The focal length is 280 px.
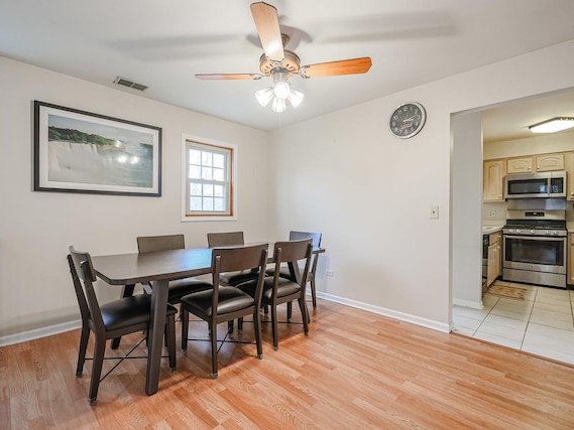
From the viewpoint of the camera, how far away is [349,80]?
2733 mm

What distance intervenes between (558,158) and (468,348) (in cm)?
391

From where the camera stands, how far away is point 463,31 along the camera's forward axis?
200 cm

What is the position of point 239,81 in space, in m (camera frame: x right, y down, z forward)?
(-0.46, -1.31, 2.76)

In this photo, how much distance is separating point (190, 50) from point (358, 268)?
9.11ft

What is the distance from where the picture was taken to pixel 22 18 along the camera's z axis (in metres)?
1.85

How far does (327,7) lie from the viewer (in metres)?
1.76

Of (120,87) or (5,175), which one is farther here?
(120,87)

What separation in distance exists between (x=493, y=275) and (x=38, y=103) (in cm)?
591

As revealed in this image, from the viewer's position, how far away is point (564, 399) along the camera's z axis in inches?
69.3

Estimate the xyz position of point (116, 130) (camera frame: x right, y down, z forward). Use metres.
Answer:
(-1.78, -0.88, 2.93)

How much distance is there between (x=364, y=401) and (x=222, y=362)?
1.05m

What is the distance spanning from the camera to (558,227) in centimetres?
449

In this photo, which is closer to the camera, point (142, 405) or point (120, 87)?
point (142, 405)

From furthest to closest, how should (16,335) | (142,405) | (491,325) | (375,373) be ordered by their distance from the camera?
(491,325) > (16,335) > (375,373) > (142,405)

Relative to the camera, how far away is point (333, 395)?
5.82ft

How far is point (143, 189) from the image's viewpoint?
10.3 ft

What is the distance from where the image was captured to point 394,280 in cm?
307

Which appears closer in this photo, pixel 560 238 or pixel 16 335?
pixel 16 335

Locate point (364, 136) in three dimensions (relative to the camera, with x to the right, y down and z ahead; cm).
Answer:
(90, -92, 332)

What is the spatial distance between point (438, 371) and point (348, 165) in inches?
89.3

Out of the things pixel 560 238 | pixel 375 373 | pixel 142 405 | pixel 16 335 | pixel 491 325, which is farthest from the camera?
pixel 560 238

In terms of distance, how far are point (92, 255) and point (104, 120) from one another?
1361 millimetres
